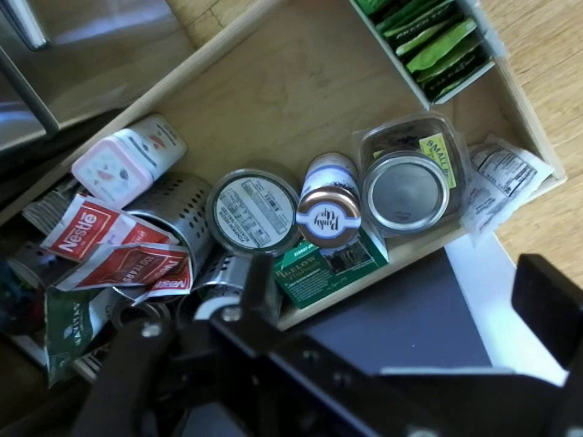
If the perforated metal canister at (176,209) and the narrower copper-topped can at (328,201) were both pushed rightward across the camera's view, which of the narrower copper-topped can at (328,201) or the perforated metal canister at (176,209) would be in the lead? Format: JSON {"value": "the narrower copper-topped can"}
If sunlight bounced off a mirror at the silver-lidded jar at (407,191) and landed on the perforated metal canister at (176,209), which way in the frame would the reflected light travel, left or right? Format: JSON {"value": "left"}
